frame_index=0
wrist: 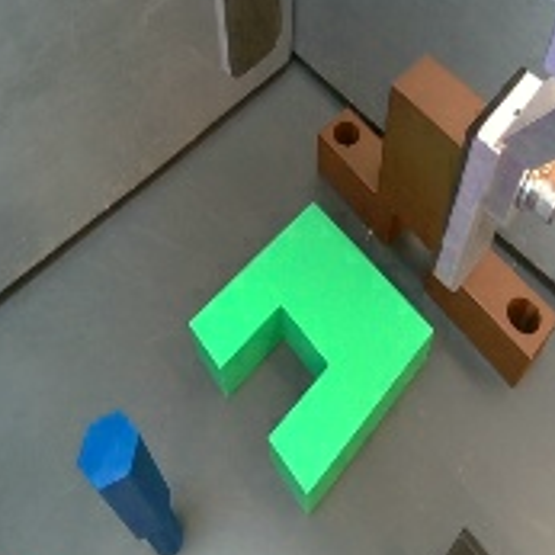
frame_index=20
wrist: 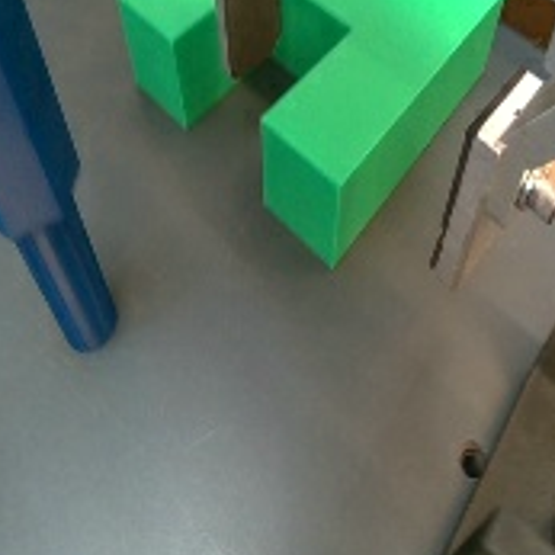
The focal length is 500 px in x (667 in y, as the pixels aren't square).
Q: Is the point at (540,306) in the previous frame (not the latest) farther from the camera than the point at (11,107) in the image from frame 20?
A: yep
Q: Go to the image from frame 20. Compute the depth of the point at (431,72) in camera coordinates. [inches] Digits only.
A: 6.1
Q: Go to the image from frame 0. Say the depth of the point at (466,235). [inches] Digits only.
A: 4.6
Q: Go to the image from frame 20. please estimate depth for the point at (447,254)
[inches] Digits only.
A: 5.0
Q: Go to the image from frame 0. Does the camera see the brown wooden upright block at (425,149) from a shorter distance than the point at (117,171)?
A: yep
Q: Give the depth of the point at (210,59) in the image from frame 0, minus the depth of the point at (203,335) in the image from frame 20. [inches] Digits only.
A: 9.4
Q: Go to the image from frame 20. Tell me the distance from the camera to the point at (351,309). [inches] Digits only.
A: 6.0
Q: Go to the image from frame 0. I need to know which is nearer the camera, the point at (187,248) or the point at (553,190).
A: point at (553,190)
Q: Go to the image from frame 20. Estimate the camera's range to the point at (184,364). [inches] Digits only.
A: 5.8
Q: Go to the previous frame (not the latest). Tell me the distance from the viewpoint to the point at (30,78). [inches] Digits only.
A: 13.0
